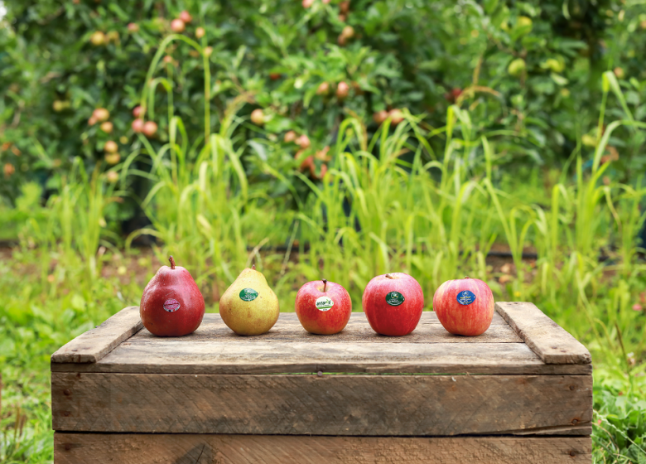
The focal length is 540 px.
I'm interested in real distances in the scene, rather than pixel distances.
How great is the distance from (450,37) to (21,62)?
2.84 meters

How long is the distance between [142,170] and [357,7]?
73.7 inches

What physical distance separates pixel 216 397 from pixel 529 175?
15.6 feet

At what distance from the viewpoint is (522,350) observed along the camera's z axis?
1.07m

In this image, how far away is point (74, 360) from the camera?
1.03 meters

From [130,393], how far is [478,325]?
72 centimetres

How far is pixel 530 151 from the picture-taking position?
2709 millimetres

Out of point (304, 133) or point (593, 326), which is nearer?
point (593, 326)

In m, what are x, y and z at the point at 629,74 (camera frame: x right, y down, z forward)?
(1.77, -0.91, 3.15)

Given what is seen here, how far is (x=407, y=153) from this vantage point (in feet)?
11.4

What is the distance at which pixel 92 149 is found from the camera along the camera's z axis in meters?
3.35

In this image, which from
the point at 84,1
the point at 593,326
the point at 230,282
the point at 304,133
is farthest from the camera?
the point at 84,1

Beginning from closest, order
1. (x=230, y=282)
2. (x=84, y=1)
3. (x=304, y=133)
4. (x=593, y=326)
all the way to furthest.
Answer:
(x=593, y=326) < (x=230, y=282) < (x=304, y=133) < (x=84, y=1)

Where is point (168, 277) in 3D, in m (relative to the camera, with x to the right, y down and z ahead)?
(-0.34, 0.10, 1.20)

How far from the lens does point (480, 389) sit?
991 mm

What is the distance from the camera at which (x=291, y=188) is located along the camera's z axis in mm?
2588

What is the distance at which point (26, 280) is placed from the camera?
301cm

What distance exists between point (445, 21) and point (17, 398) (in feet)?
9.93

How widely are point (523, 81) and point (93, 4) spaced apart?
2612mm

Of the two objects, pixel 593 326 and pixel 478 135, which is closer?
pixel 593 326

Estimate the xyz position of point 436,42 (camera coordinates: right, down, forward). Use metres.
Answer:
(0.66, -1.10, 3.17)

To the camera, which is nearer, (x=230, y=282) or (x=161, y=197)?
(x=230, y=282)

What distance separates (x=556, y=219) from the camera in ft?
7.07
